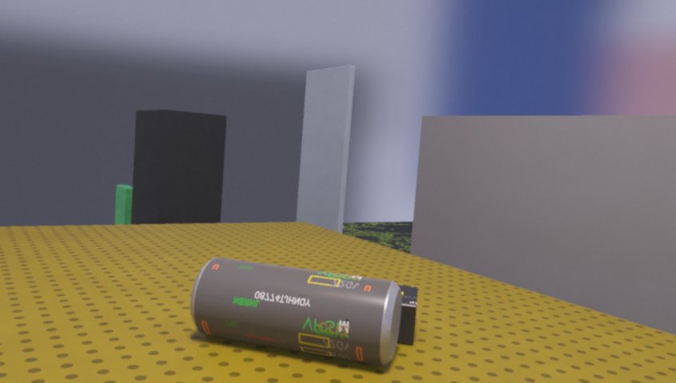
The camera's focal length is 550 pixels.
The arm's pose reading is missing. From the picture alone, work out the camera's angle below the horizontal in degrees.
5
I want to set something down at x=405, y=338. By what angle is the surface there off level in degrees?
90
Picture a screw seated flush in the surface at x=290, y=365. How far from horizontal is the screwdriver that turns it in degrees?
90
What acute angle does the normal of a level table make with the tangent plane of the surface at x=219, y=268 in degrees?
61
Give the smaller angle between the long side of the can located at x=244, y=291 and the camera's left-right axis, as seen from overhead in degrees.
15
